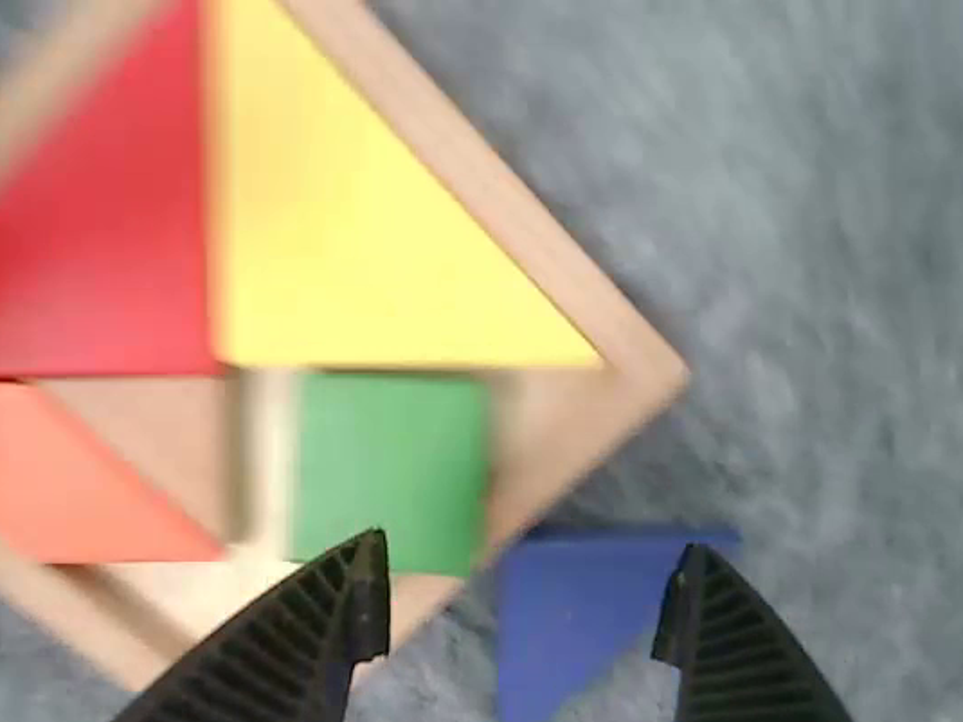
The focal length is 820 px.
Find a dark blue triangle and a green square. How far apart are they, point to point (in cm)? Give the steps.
Dark blue triangle: at (576, 604), depth ≈ 17.1 cm
Green square: at (391, 469), depth ≈ 15.6 cm
Offset in the image plane ≈ 4.8 cm
Depth offset = 17.1 − 15.6 = 1.5 cm
Total distance = √(offset in the image plane² + depth offset²) = √(4.8² + 1.5²) = 5.0 cm
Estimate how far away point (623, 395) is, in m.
0.158
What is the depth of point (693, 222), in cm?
16.0
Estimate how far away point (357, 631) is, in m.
0.113
